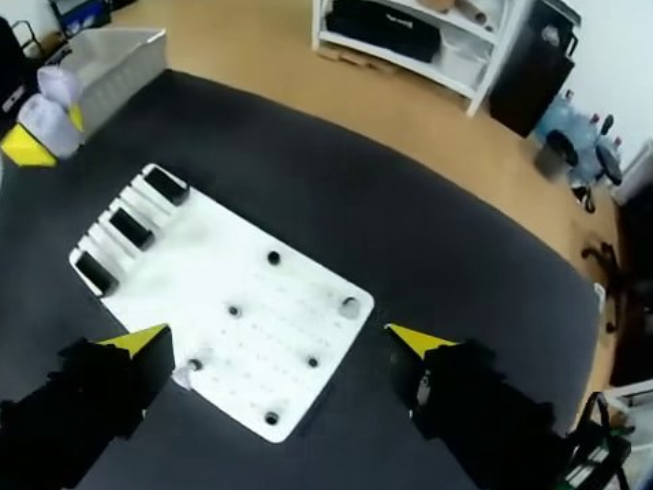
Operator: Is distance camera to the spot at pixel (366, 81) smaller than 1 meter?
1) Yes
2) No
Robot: 2) No
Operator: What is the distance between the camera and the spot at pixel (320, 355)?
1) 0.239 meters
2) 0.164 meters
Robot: 1) 0.239 meters
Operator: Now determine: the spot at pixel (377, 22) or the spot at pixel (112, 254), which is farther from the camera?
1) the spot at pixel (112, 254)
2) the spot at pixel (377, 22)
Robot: 2) the spot at pixel (377, 22)
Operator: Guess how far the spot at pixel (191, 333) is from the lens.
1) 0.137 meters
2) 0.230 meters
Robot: 2) 0.230 meters
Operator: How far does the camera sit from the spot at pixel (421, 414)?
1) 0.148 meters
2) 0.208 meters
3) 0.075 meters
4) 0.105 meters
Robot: 3) 0.075 meters
